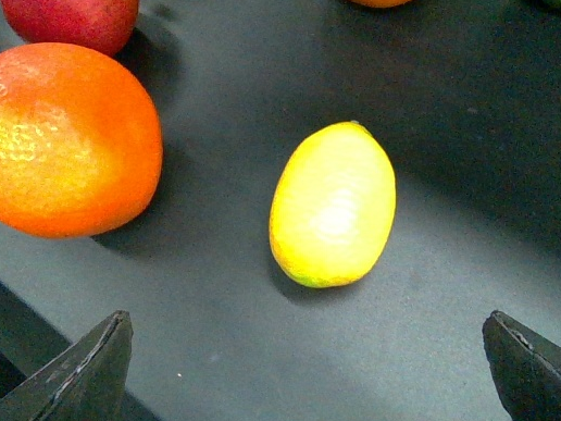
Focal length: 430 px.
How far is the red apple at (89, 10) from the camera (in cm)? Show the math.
Physical size ~ 7.4 cm
Opposite edges: (2, 10), (138, 10)
Size in pixels = 138 - 2 = 136 px
Depth = focal length * physical size / size in pixels = 430 * 7.4 / 136 = 23.4 cm
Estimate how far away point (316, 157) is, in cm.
19.0
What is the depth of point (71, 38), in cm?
24.3
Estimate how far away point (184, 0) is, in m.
0.297
